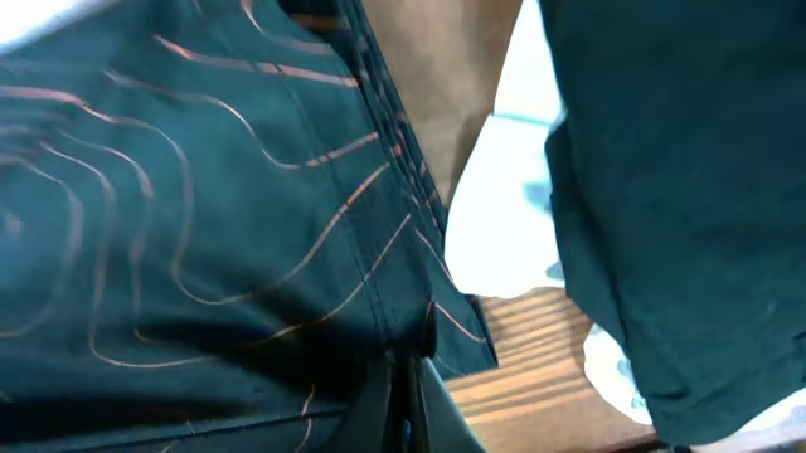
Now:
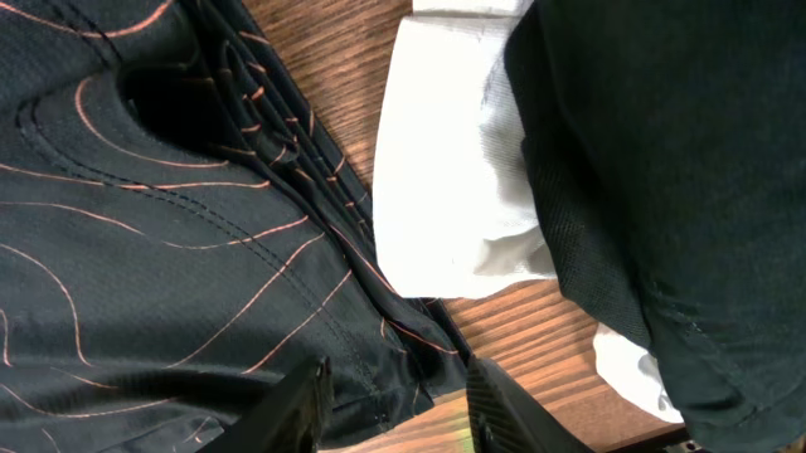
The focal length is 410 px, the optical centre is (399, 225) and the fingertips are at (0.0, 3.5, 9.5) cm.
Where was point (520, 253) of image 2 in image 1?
[541, 267]
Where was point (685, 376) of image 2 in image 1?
[648, 368]
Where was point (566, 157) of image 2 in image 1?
[577, 206]
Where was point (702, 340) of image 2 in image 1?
[657, 335]
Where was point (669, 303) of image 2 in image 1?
[636, 306]
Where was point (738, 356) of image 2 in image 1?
[682, 349]
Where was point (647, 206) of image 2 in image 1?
[621, 236]
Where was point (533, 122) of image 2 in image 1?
[559, 184]
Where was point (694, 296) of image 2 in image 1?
[651, 298]
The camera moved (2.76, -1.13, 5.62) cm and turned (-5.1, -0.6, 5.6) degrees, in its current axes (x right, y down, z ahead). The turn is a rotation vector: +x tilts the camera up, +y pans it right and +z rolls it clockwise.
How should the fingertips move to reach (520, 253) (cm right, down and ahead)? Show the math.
Match in image 1: (541, 267)
Lens distortion: small
With the camera's turn undone = (541, 267) rotated by (5.1, 0.6, -5.6) degrees = (547, 216)
Disparity in y = 216 - 253 = -37 px
Pixels from centre = 216 - 225 = -9 px
Depth = (focal length · move down - pixels from centre · move ahead) / disparity = (410 · (-1.13) - (-9) · 5.62) / (-37) = (-463.3 - (-50.58)) / (-37) = -412.72 / (-37) = 11.2 cm
Right of the camera = (x - centre x) · depth / focal length = (520 - 399) · 11.2 / 410 = 3.3 cm
Down from the camera = (y - centre y) · depth / focal length = (253 - 225) · 11.2 / 410 = 0.8 cm
From the fingertips = (right, down, depth) - fingertips = (3.3, 0.8, 11.2) - (0.0, 3.5, 9.5) = (3.3, -2.7, 1.7) cm
Between the fingers? no
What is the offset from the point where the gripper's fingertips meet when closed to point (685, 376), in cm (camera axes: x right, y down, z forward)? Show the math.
Match in image 1: (648, 368)
Lens distortion: small
With the camera's turn undone = (648, 368) rotated by (5.1, 0.6, -5.6) degrees = (659, 305)
Disparity in y = 305 - 376 = -71 px
Pixels from centre = 305 - 225 = 80 px
Depth = (focal length · move down - pixels from centre · move ahead) / disparity = (410 · (-1.13) - 80 · 5.62) / (-71) = (-463.3 - 449.6) / (-71) = -912.9 / (-71) = 12.9 cm
Right of the camera = (x - centre x) · depth / focal length = (685 - 399) · 12.9 / 410 = 9.0 cm
Down from the camera = (y - centre y) · depth / focal length = (376 - 225) · 12.9 / 410 = 4.8 cm
From the fingertips = (right, down, depth) - fingertips = (9.0, 4.8, 12.9) - (0.0, 3.5, 9.5) = (9.0, 1.3, 3.4) cm
Between the fingers? no
